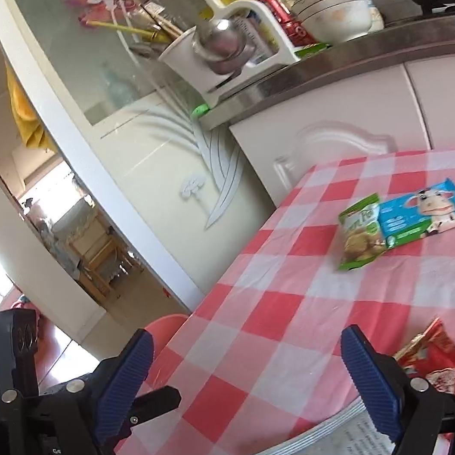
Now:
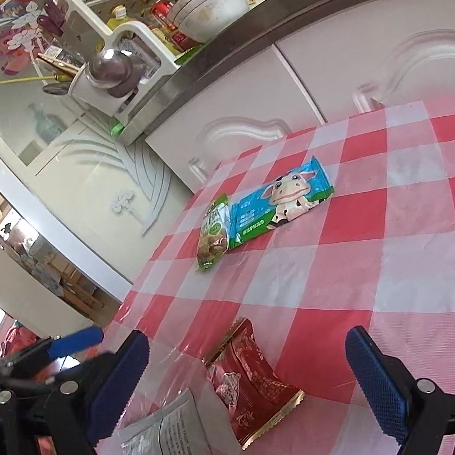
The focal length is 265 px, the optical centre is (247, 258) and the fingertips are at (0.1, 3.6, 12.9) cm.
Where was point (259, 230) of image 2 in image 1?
[413, 236]
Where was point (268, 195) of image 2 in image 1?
[413, 205]
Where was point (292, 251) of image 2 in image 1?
[452, 260]
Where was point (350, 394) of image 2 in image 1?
out of view
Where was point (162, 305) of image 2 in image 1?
[286, 304]
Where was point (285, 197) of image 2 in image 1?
[436, 210]
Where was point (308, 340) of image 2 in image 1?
out of view
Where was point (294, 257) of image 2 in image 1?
out of view
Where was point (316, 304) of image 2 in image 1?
out of view
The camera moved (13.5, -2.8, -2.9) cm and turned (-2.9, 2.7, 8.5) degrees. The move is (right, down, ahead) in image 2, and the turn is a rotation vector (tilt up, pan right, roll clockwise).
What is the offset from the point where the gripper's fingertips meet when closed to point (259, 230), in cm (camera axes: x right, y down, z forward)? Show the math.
Same point in image 1: (413, 236)
Lens distortion: too large to triangulate
Depth by eye ≈ 25.6 cm
Right of the camera = (x − centre x) × depth / focal length = (259 − 247) × 25.6 / 265 = 1.2 cm
Down from the camera = (y − centre y) × depth / focal length = (230 − 258) × 25.6 / 265 = -2.7 cm
Offset = (right, down, depth) − fingertips = (1.2, -2.7, 25.6) − (0.1, 3.6, 12.9) = (1.1, -6.3, 12.7) cm
If I closed now, would that point be between the fingertips? no
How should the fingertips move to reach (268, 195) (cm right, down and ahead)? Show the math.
Same point in image 1: (413, 205)
Lens distortion: too large to triangulate
Depth by eye ≈ 27.2 cm
Right of the camera ≈ 2.2 cm
Down from the camera ≈ -6.7 cm
Offset = (right, down, depth) − fingertips = (2.2, -6.7, 27.2) − (0.1, 3.6, 12.9) = (2.1, -10.3, 14.3) cm
If I closed now, would that point be between the fingertips? no
